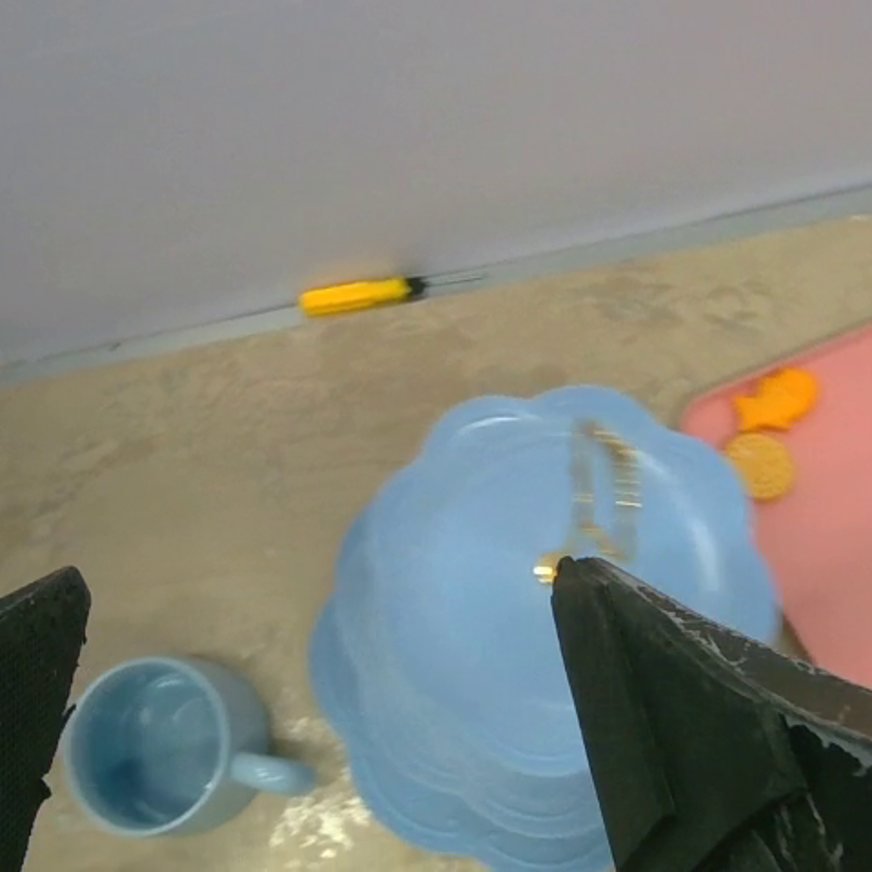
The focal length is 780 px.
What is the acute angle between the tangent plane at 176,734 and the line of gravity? 70 degrees
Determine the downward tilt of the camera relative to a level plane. 67 degrees
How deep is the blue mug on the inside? 7 centimeters
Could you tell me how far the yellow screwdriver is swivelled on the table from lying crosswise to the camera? 10 degrees
